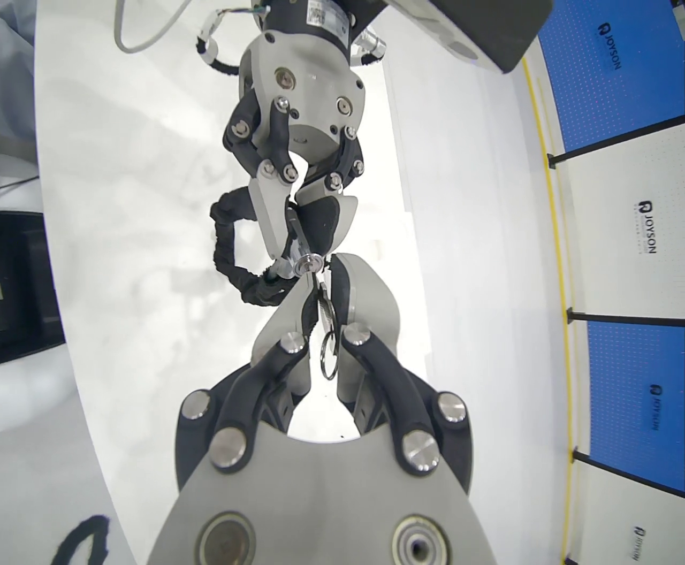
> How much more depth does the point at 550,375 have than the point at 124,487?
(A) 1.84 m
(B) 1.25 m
A
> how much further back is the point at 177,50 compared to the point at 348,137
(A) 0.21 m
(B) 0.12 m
A
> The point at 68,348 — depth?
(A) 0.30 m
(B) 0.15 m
A
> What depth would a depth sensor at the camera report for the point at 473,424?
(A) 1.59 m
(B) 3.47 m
A
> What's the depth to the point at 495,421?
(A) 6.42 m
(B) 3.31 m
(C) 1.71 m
C
